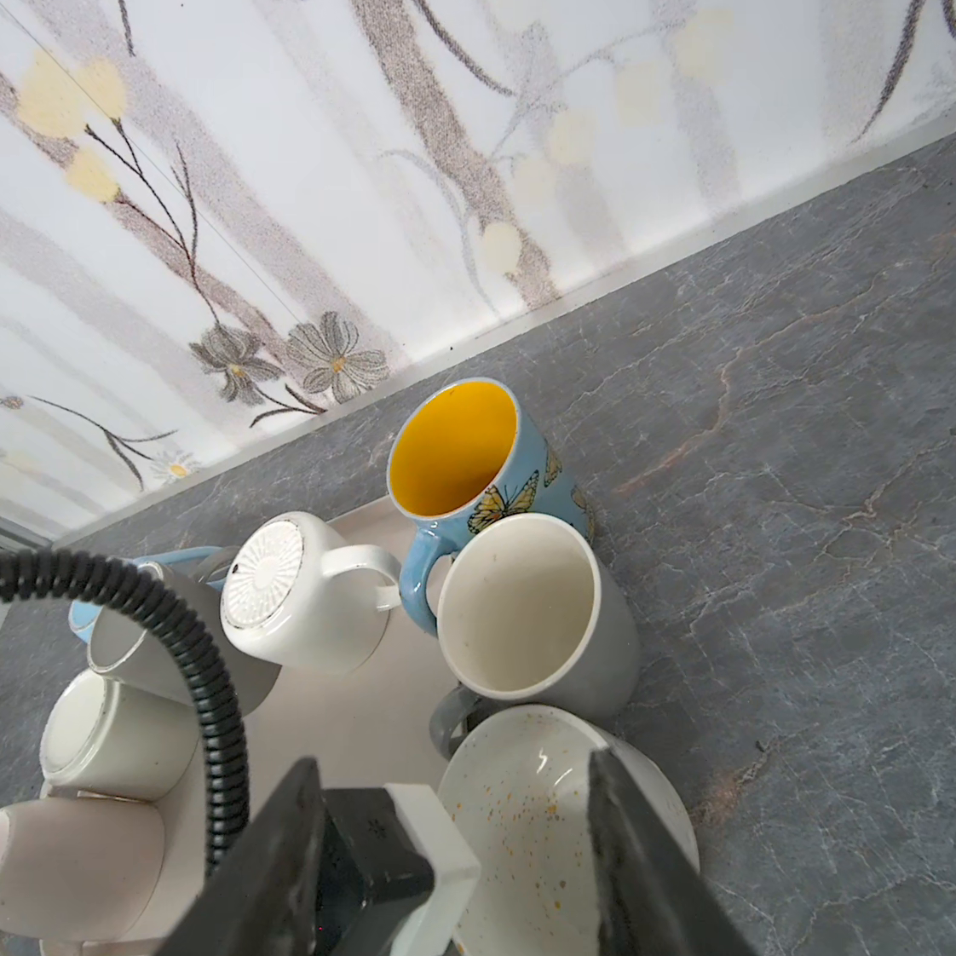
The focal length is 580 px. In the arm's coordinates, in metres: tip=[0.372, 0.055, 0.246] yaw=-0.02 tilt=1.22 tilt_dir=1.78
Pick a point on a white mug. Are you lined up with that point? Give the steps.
White mug: pixel (310, 590)
Spot straight below the gripper: (738, 897)
Offset right in the picture ≈ -0.190 m
Offset up in the picture ≈ 0.151 m
Picture right, in the arm's axes = (cos(yaw), sin(yaw)) = (cos(-0.02), sin(-0.02)) = (1.000, -0.020)
Picture up, in the arm's axes = (-sin(yaw), cos(yaw)) = (0.020, 1.000)
Move = offset right × picture right + offset up × picture up = -0.190 × (1.000, -0.020) + 0.151 × (0.020, 1.000) = (-0.187, 0.155) m
Target = tip + move = (0.372, 0.055) + (-0.187, 0.155) = (0.185, 0.210) m
Length of the move = √((-0.187)² + 0.155²) = 0.243 m
Lined up (within 0.02 m)? 0.243 ≥ 0.02, so no
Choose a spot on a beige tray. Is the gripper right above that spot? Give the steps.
Beige tray: pixel (350, 721)
Spot straight below the gripper: (738, 897)
Offset right in the picture ≈ -0.221 m
Offset up in the picture ≈ 0.103 m
Picture right, in the arm's axes = (cos(yaw), sin(yaw)) = (cos(-0.02), sin(-0.02)) = (1.000, -0.020)
Picture up, in the arm's axes = (-sin(yaw), cos(yaw)) = (0.020, 1.000)
Move = offset right × picture right + offset up × picture up = -0.221 × (1.000, -0.020) + 0.103 × (0.020, 1.000) = (-0.219, 0.107) m
Target = tip + move = (0.372, 0.055) + (-0.219, 0.107) = (0.153, 0.162) m
Length of the move = √((-0.219)² + 0.107²) = 0.244 m
Lined up (within 0.02 m)? 0.244 ≥ 0.02, so no
